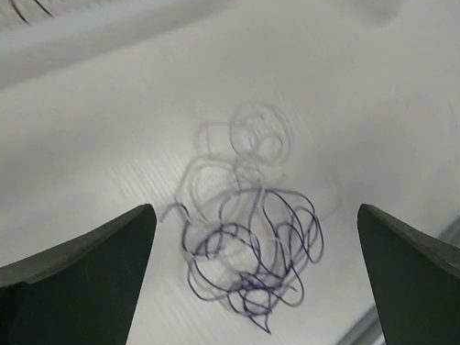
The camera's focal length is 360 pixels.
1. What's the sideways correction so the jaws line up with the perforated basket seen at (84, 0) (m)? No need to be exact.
Left: 0.15 m
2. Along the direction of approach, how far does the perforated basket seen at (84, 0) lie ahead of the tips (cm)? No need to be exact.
24 cm
